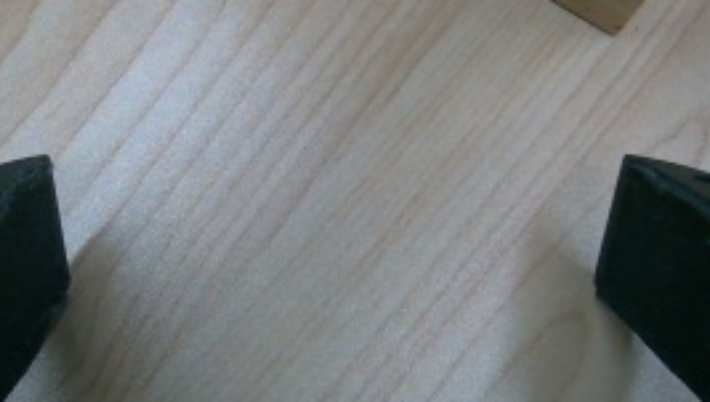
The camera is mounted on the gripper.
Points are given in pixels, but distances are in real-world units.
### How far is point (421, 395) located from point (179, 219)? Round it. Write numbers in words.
two inches

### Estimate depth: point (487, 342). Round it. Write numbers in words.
four inches

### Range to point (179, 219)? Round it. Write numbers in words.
four inches

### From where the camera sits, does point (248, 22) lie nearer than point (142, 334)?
no

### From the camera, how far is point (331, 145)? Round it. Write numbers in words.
four inches

